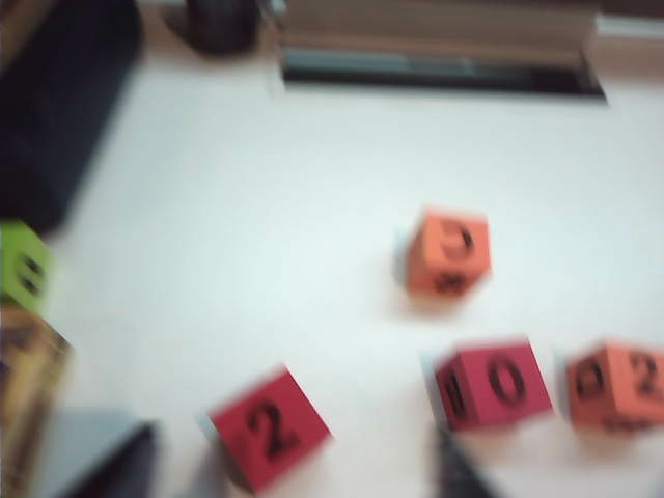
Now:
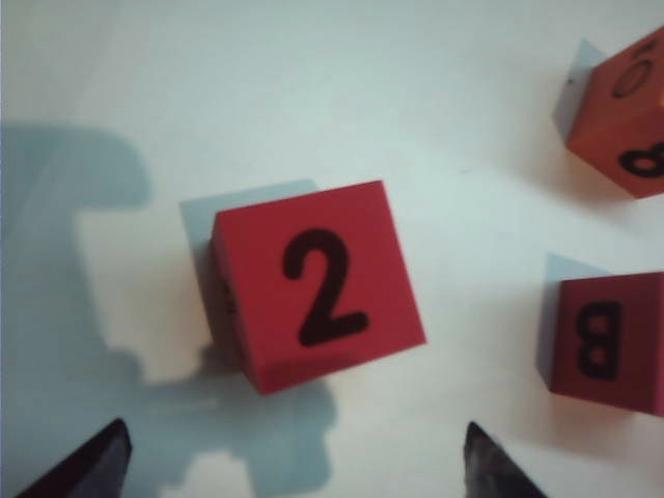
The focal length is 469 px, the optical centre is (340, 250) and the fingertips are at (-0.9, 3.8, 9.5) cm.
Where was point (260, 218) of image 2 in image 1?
[229, 407]
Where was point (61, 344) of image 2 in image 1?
out of view
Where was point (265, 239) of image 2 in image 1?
[235, 416]
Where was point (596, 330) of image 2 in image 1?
[451, 389]
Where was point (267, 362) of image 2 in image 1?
[254, 479]
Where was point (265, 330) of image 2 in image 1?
[248, 462]
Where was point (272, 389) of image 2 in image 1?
[260, 491]
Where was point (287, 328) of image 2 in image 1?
[259, 457]
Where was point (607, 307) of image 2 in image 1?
[450, 374]
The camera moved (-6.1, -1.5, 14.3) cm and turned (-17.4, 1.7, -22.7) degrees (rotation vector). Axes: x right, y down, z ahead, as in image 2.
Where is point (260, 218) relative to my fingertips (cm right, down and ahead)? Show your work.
Match in image 1: (229, 407)
Lens distortion: small
Corrected for the turn = (229, 407) rotated by (17.4, -1.7, 22.7) degrees = (196, 208)
Parallax in x = 196 - 260 = -64 px
Pixels from centre = 196 - 340 = -144 px
Depth = (focal length · move right - pixels from centre · move ahead) / parallax = (469 · (-6.1) - (-144) · 14.3) / (-64) = (-2860.9 - (-2059.2)) / (-64) = -801.7 / (-64) = 12.5 cm
Right of the camera = (x - centre x) · depth / focal length = (260 - 340) · 12.5 / 469 = -2.1 cm
Down from the camera = (y - centre y) · depth / focal length = (218 - 250) · 12.5 / 469 = -0.9 cm
From the fingertips = (right, down, depth) - fingertips = (-2.1, -0.9, 12.5) - (-0.9, 3.8, 9.5) = (-1.2, -4.7, 3.0) cm
Between the fingers? no
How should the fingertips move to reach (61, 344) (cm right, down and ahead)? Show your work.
Match in image 1: out of view, so can't triangulate
Depth ≈ 15.4 cm
Right of the camera = (x - centre x) · depth / focal length = (61 - 340) · 15.4 / 469 = -9.2 cm
Down from the camera = (y - centre y) · depth / focal length = (344 - 250) · 15.4 / 469 = 3.1 cm
From the fingertips = (right, down, depth) - fingertips = (-9.2, 3.1, 15.4) - (-0.9, 3.8, 9.5) = (-8.3, -0.7, 5.9) cm
Between the fingers? no
